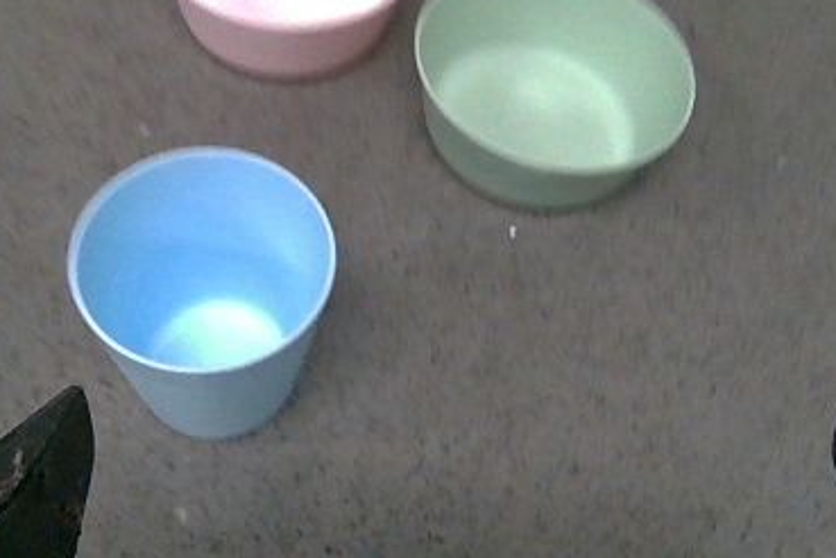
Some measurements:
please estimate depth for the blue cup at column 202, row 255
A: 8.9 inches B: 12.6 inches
B
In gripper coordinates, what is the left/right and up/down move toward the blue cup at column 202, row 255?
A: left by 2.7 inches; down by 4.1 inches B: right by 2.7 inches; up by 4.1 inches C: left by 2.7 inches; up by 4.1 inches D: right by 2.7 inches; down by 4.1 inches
A
